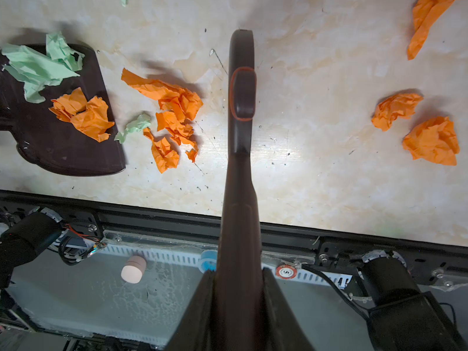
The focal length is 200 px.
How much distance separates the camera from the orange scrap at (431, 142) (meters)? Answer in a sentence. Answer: The estimated depth of the orange scrap at (431, 142) from the camera is 0.218 meters.
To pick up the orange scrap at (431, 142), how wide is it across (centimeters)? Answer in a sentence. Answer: The orange scrap at (431, 142) is roughly 5.8 centimeters across.
